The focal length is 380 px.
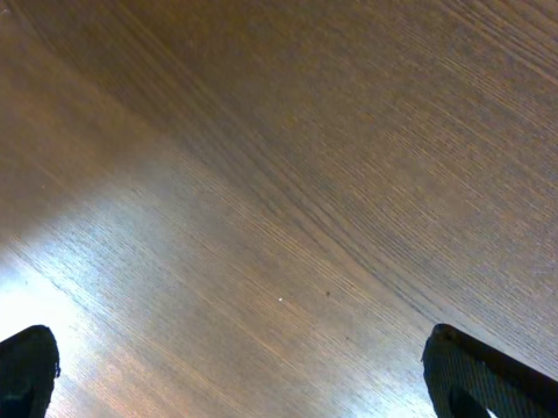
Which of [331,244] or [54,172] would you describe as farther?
[54,172]

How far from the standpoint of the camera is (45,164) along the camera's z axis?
32.3 cm

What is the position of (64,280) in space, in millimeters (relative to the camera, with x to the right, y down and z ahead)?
(-213, 71, 355)

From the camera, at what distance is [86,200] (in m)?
0.323

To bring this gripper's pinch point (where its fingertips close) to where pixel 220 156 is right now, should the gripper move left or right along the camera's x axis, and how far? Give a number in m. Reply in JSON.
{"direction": "left", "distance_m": 0.036}

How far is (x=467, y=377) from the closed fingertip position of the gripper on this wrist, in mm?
50

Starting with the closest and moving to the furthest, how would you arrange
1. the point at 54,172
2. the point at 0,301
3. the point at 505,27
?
the point at 505,27, the point at 54,172, the point at 0,301

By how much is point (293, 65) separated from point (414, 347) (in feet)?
0.741

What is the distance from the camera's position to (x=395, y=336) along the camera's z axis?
29.5cm

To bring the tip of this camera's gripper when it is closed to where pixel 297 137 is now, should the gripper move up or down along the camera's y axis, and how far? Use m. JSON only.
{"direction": "up", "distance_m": 0.085}

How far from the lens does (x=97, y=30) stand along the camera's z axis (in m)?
0.280

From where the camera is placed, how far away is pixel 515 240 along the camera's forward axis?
0.852ft

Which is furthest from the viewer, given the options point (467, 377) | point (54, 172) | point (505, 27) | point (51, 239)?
point (51, 239)

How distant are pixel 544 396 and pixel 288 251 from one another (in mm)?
234

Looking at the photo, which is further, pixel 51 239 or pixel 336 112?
pixel 51 239

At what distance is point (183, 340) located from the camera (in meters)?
0.341

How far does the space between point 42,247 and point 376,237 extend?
0.311m

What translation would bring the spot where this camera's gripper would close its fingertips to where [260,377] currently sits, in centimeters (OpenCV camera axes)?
(-0.7, 11.6, 23.8)

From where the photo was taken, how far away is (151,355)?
35.5 centimetres

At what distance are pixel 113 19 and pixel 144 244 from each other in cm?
18.2

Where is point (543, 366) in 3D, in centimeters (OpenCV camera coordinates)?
(18.4, 11.0, 27.8)

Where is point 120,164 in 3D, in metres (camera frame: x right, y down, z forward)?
(-0.133, -0.038, 0.306)

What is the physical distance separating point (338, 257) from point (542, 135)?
0.148m

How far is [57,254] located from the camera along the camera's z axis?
0.348 m

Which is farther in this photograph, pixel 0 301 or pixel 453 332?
pixel 0 301

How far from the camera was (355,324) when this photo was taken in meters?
0.300

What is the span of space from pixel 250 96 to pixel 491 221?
183 millimetres
